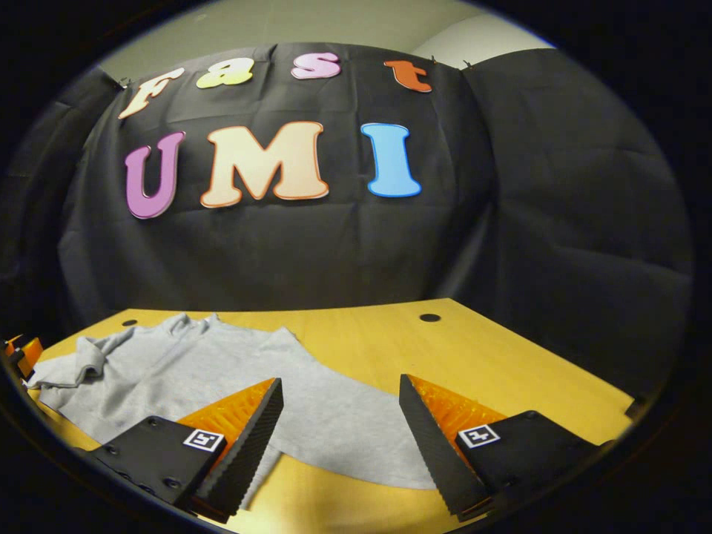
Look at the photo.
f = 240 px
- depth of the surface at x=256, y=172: 627 mm
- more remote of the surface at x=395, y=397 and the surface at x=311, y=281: the surface at x=311, y=281
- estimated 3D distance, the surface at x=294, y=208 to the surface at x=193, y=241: 347 mm
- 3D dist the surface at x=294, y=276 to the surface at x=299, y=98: 724 mm
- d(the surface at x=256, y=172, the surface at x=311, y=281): 423 mm
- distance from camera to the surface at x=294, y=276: 704 mm
